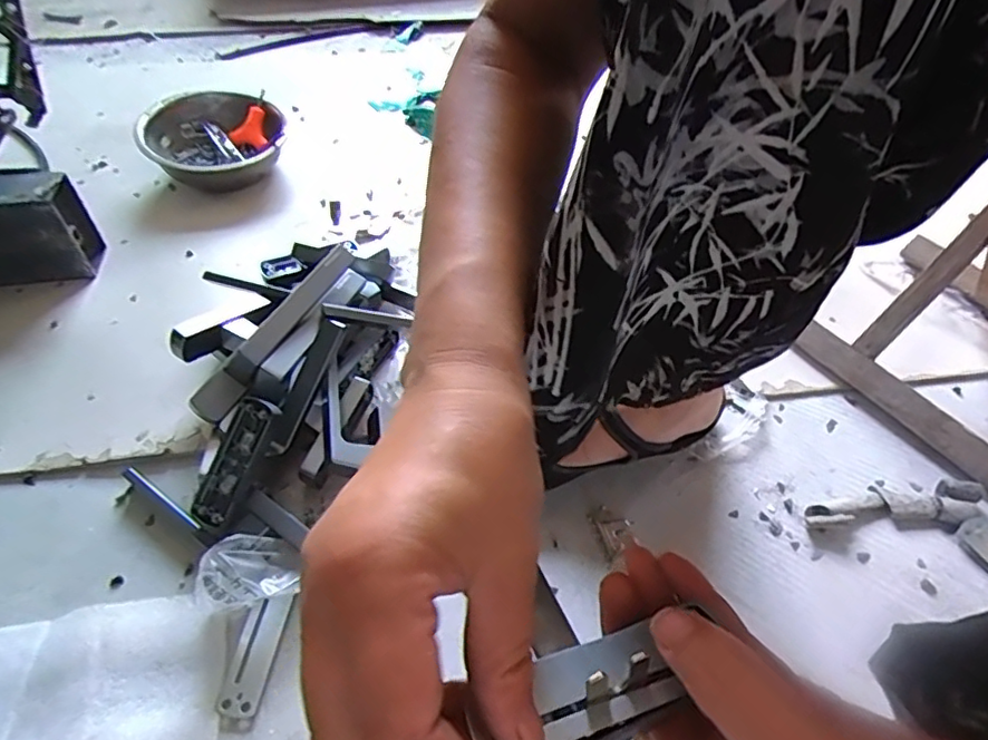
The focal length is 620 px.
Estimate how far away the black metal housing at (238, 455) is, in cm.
47.2
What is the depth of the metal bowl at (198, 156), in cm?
80.8
